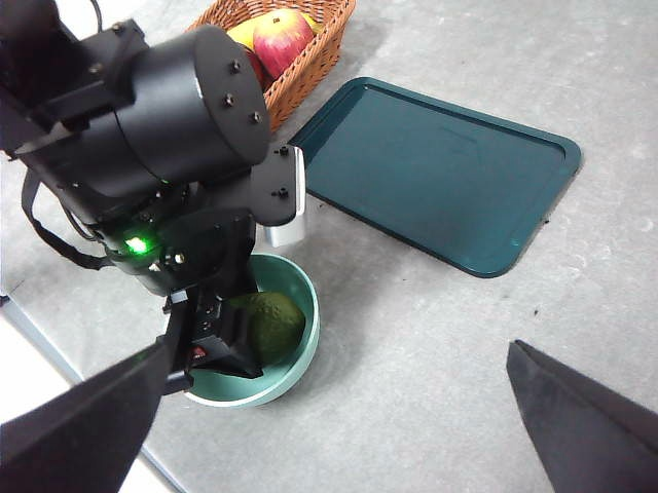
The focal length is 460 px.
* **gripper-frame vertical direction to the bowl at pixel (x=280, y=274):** down
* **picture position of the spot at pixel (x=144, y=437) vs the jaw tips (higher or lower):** lower
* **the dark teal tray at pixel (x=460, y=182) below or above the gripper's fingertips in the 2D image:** above
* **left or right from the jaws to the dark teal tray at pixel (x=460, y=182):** right
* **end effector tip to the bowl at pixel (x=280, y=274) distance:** 0.25 m
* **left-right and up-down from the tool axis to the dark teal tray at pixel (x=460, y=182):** right by 0.11 m, down by 0.03 m
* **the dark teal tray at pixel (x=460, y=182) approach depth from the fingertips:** 0.32 m
